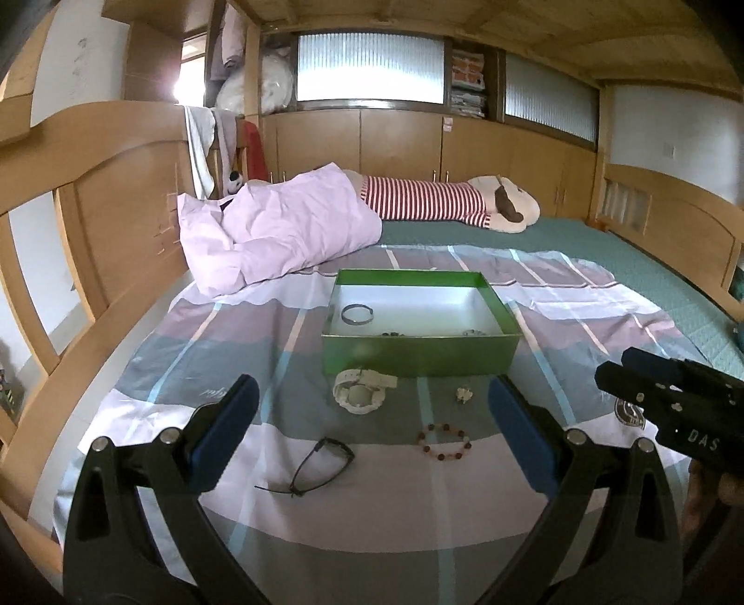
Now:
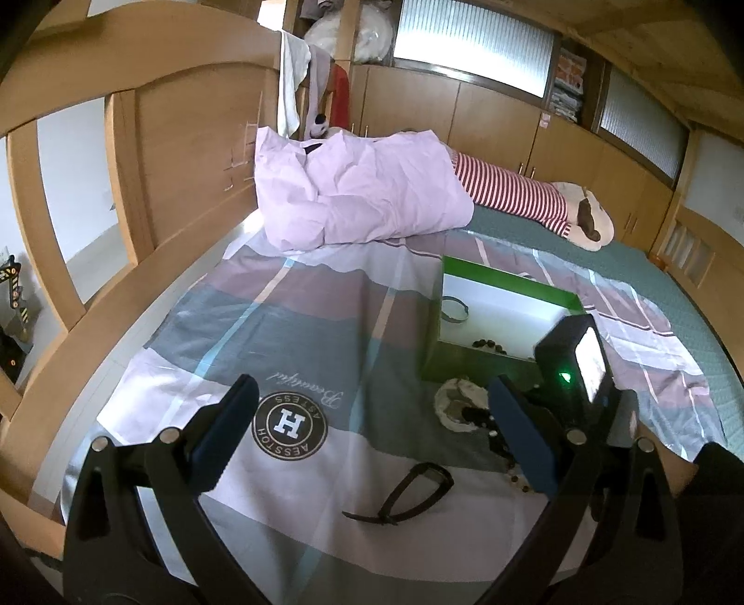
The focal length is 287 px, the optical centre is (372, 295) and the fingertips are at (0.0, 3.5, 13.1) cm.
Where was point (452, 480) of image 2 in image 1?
[352, 453]
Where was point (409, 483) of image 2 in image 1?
[313, 460]
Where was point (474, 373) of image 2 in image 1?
[368, 360]
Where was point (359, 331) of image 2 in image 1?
[271, 347]
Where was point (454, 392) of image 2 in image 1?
[350, 380]
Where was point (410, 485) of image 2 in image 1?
[317, 463]
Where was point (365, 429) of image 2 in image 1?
[274, 420]
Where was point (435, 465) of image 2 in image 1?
[333, 440]
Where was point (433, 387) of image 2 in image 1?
[337, 381]
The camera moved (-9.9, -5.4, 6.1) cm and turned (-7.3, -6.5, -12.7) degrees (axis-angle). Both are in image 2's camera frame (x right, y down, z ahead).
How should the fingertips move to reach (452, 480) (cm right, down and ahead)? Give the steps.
In image 1: (352, 453)
Lens distortion: too large to triangulate
Depth by eye ≈ 23.0 cm
Right of the camera ≈ 7.9 cm
Down from the camera ≈ 18.1 cm
From the fingertips = (right, down, depth) - fingertips = (7.9, 18.1, 23.0) - (0.0, 3.5, 13.1) = (7.9, 14.6, 9.9) cm
Between the fingers? no
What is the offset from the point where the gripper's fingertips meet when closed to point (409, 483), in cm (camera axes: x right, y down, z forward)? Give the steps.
In image 1: (313, 460)
Lens distortion: too large to triangulate
Depth by eye ≈ 22.9 cm
Right of the camera ≈ 3.6 cm
Down from the camera ≈ 18.0 cm
From the fingertips = (right, down, depth) - fingertips = (3.6, 18.0, 22.9) - (0.0, 3.5, 13.1) = (3.6, 14.5, 9.8) cm
Between the fingers? no
